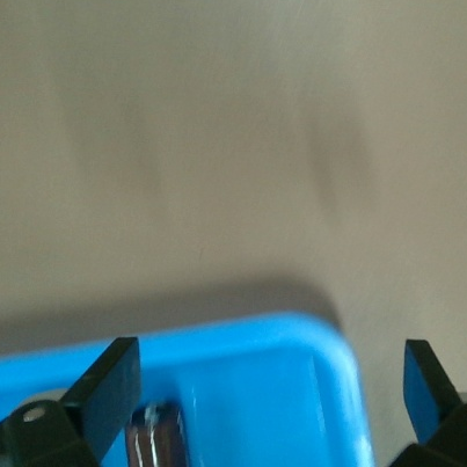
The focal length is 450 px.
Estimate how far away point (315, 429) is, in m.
0.256
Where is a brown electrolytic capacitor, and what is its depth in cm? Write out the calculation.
Position in the image: (155, 444)
Endpoints: (125, 434), (183, 434)
Size in the image = 183 - 125 = 58 px
Physical size ≈ 2.9 cm
Depth = focal length * physical size / size in the image = 450 * 2.9 / 58 = 22.5 cm
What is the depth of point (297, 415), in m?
0.256
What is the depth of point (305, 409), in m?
0.256
